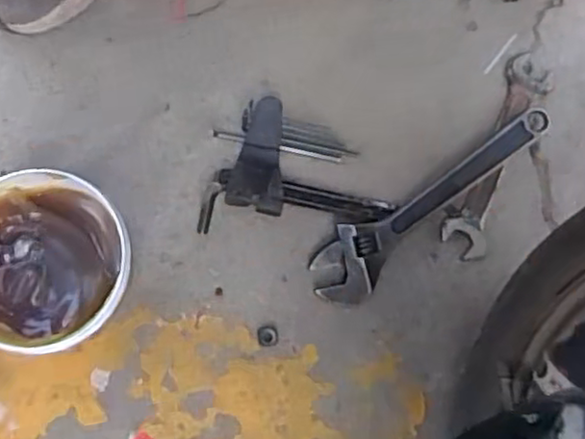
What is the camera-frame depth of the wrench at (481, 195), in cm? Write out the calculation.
Opposite edges: (532, 58), (458, 250)
True span parallel to the image plane ≈ 17.9 cm
Span in pixels = √((532 - 458)² + (250 - 58)²) = 206 px
Focal length ≈ 650 px
Distance from the camera = focal length × true span / span in pixels = 650 × 17.9 / 206 = 56.5 cm
